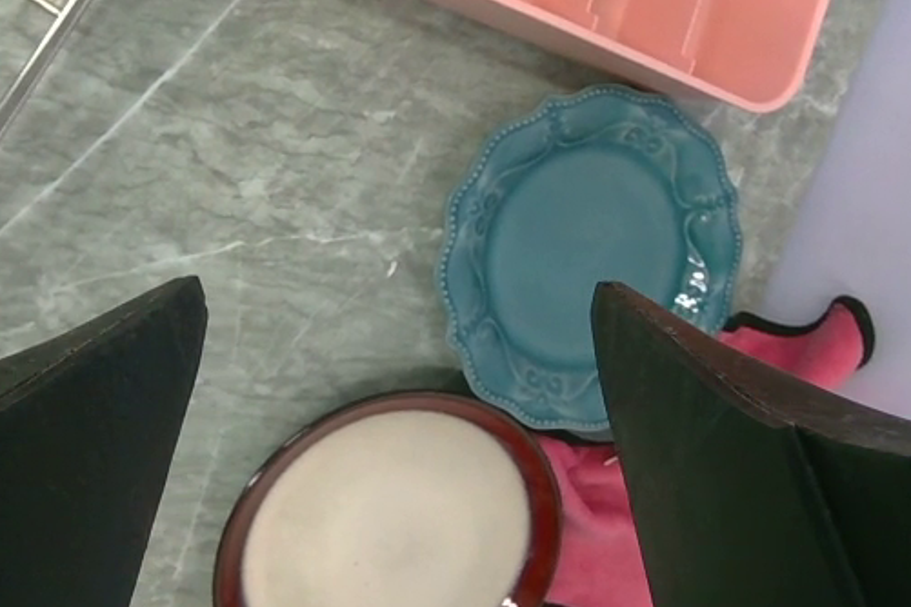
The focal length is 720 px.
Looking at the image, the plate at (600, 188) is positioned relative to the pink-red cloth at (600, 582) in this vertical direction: up.
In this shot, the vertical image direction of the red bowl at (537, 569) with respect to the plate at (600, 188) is down.
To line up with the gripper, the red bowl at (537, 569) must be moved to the left in this image.
